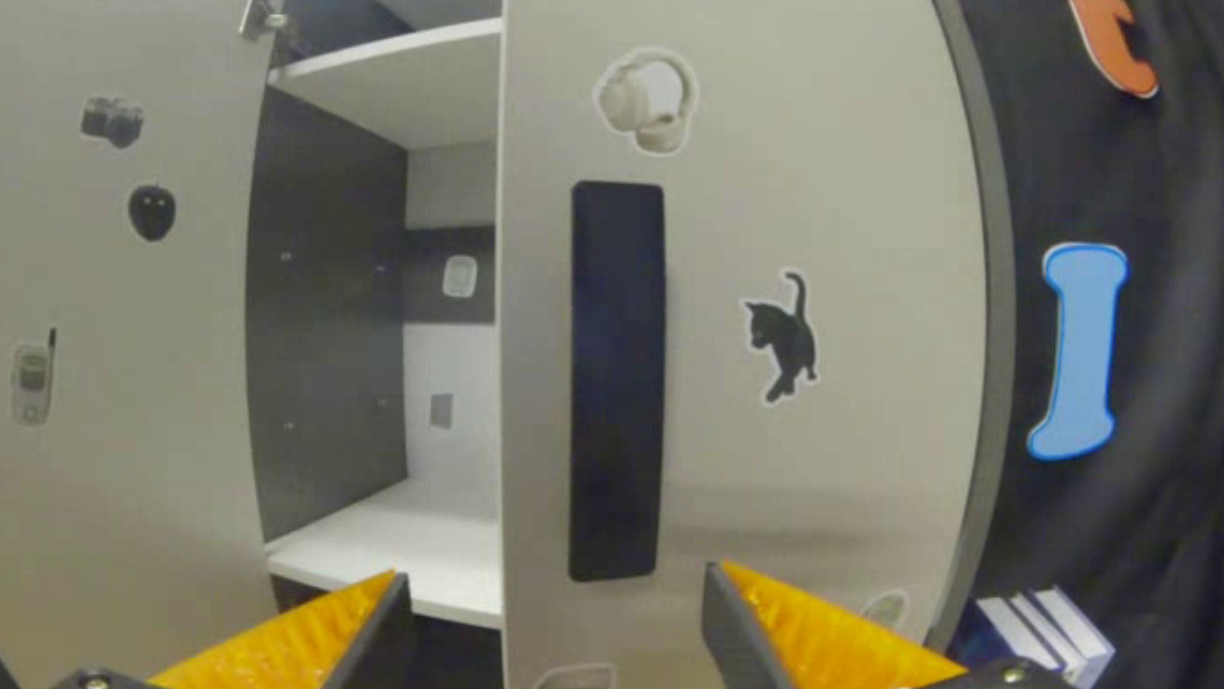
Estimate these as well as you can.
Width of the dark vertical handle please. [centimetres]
I'd say 3.6 centimeters.

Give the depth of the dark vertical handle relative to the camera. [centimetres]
The depth is 21.9 centimeters.

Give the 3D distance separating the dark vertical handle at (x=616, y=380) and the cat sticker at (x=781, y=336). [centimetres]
Around 7.3 centimeters.

